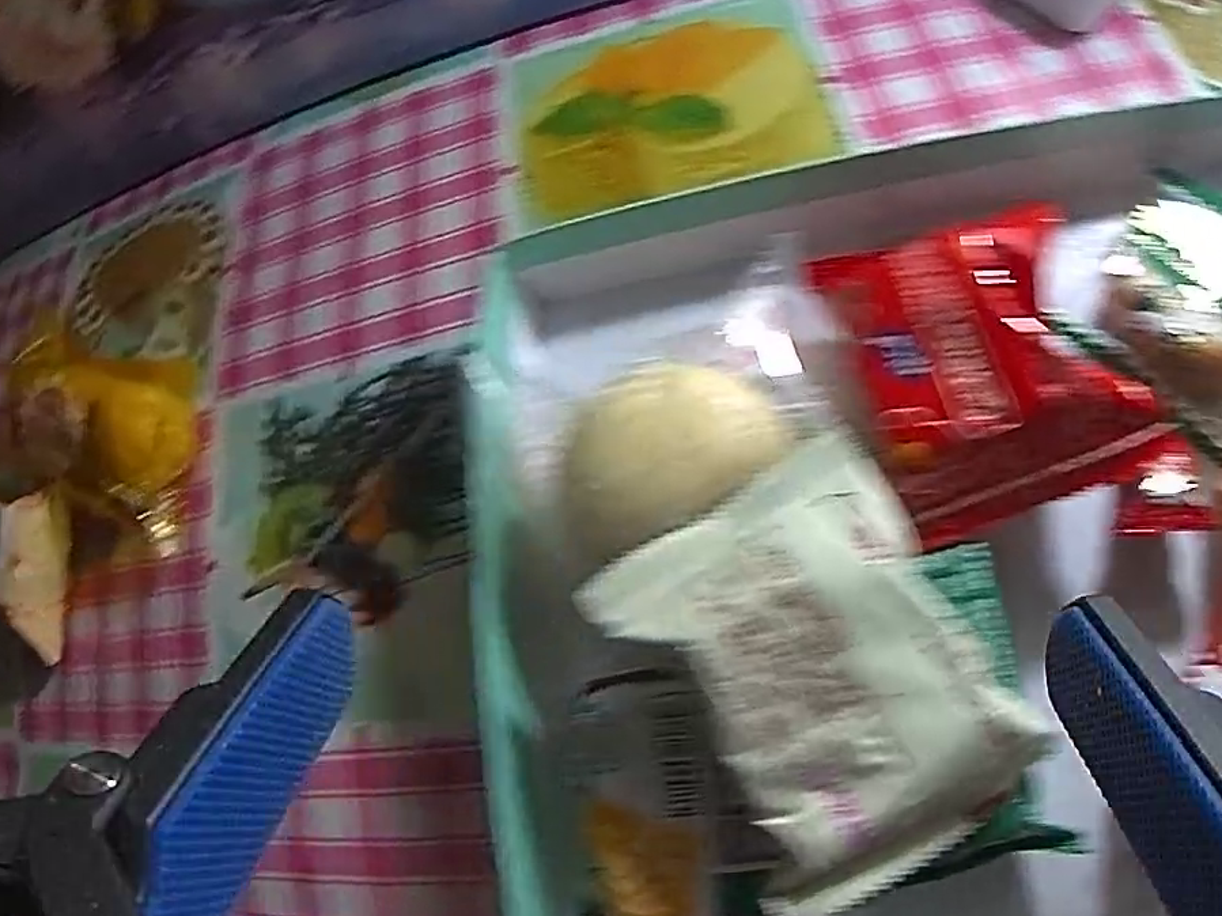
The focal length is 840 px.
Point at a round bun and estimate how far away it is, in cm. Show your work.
Pixel: (666, 442)
Edge pixels: (562, 495), (763, 395)
Apparent size = sqrt((763 - 562)^2 + (495 - 395)^2) = 225 px
Physical size ≈ 5.1 cm
Depth = focal length * physical size / apparent size = 840 * 5.1 / 225 = 19.0 cm
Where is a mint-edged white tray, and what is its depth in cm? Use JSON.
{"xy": [530, 754], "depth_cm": 18.1}
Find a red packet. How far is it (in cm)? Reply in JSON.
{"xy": [965, 347], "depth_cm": 17.4}
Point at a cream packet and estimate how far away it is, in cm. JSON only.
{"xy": [843, 687], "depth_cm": 14.6}
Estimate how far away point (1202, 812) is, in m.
0.062
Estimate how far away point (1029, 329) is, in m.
0.171
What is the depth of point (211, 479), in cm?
25.7
